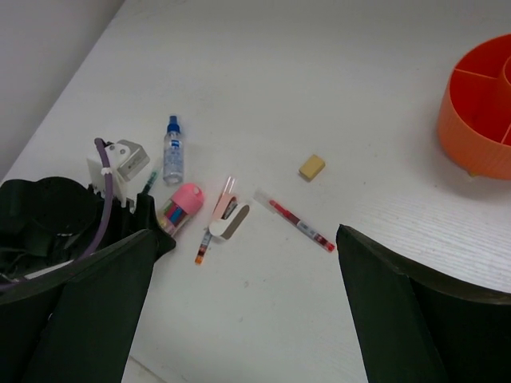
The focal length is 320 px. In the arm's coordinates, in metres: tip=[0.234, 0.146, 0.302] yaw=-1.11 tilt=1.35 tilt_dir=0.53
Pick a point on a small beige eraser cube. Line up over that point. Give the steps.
Small beige eraser cube: pixel (314, 163)
Spot straight below the gripper: (325, 304)
Error right in the picture ≈ 0.008 m (measured parallel to the ground, though from here the point appears left of the landing spot)
Error up in the picture ≈ 0.188 m
Picture right, in the arm's axes = (cos(yaw), sin(yaw)) = (cos(-1.11), sin(-1.11)) = (0.445, -0.896)
Picture up, in the arm's axes = (-sin(yaw), cos(yaw)) = (0.896, 0.445)
Move = error right * picture right + error up * picture up = 0.008 * (0.445, -0.896) + 0.188 * (0.896, 0.445) = (0.172, 0.076) m
Goal = tip + move = (0.234, 0.146) + (0.172, 0.076) = (0.406, 0.222) m
Distance to move = sqrt(0.172^2 + 0.076^2) = 0.188 m
Lined up to begin with (within 0.02 m)? 0.188 >= 0.02, so no
